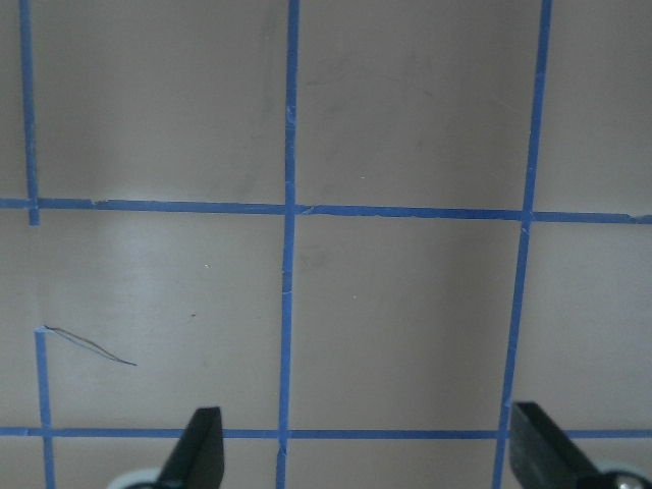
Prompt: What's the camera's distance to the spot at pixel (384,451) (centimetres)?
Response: Approximately 51.4 cm

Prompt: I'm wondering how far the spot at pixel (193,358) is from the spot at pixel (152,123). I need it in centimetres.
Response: Approximately 23.5 cm

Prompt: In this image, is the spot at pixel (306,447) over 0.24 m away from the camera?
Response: Yes

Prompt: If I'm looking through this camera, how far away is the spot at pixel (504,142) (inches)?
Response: Approximately 18.2 in

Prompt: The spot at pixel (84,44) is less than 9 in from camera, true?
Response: No

